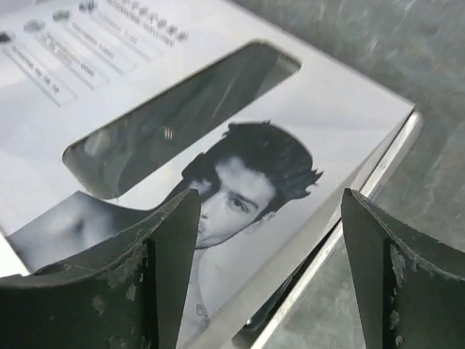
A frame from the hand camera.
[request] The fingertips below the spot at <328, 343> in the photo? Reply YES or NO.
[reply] NO
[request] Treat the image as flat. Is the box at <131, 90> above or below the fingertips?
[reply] above
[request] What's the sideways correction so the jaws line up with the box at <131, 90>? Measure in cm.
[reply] left: 8.5 cm
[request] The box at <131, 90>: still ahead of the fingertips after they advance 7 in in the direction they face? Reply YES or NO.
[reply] NO
